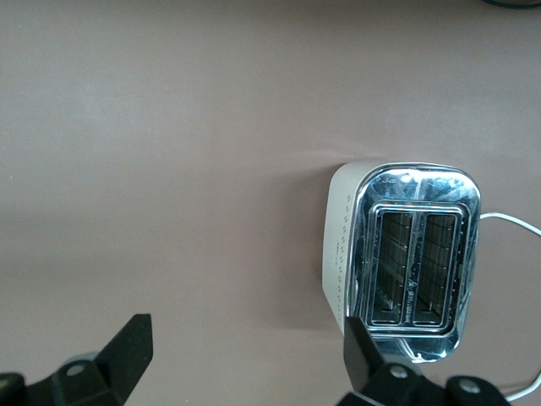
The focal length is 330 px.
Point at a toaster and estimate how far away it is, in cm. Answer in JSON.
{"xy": [401, 236], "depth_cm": 39.0}
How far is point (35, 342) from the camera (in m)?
0.575
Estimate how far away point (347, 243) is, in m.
0.393
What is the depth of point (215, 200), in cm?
54.9
